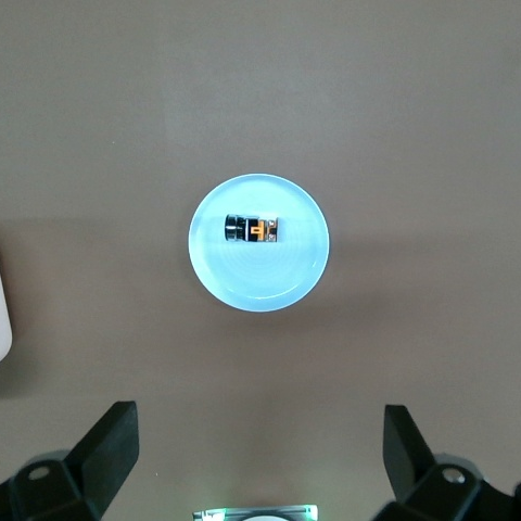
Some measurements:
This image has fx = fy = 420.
estimated width of the light blue plate at (252, 276) (m) ... 0.184
